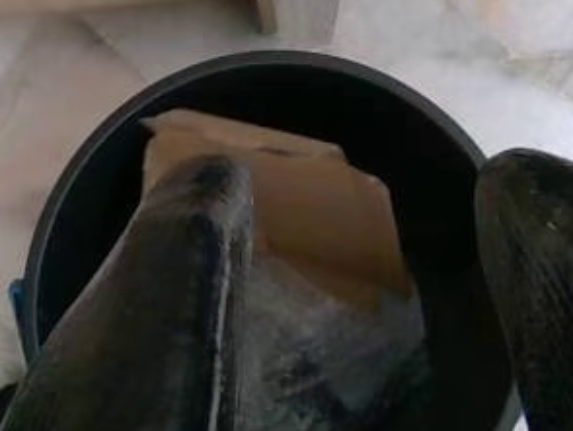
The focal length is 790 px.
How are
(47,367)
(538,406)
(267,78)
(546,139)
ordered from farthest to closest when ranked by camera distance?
(546,139)
(267,78)
(538,406)
(47,367)

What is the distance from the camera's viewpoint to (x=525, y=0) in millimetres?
744

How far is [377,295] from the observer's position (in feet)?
2.03

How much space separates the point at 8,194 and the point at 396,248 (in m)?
0.39

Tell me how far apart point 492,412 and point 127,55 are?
18.97 inches

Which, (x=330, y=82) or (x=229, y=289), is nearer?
(x=229, y=289)

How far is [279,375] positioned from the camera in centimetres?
62.6

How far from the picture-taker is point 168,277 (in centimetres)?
6.7

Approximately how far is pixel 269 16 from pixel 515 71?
0.766 ft

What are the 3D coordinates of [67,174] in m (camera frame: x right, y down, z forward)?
(-0.127, -0.024, 0.454)

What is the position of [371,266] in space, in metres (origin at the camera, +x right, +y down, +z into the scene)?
(0.062, 0.036, 0.592)

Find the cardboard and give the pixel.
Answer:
(306,203)

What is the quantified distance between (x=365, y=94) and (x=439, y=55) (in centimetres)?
29.4

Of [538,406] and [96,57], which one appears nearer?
[538,406]

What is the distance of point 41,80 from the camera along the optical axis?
0.76 metres

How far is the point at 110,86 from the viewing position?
751 millimetres

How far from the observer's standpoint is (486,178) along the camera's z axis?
9.8cm

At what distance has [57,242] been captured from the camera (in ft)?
1.53
